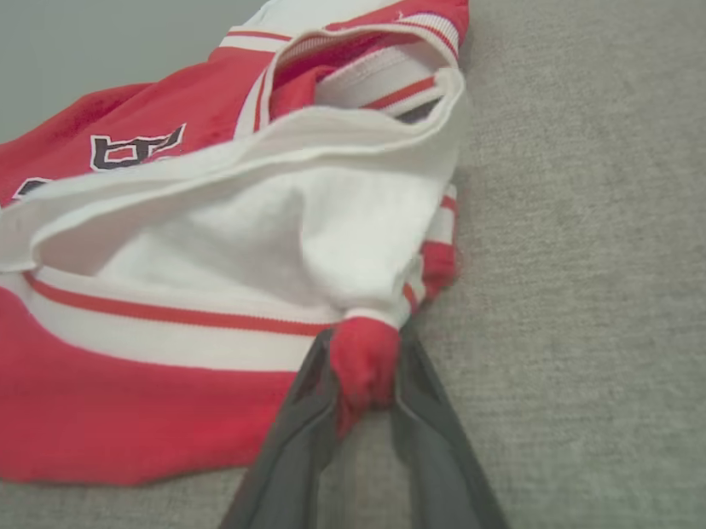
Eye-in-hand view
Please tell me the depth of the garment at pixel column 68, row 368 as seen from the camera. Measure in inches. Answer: ~4.2in
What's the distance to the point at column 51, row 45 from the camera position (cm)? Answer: ~68.0cm
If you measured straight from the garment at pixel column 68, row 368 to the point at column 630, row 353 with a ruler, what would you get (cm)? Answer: ~13.2cm
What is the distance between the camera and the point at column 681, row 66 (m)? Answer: ~0.136m
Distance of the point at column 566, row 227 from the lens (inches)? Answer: ~4.2in
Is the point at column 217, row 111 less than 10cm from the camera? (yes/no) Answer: No
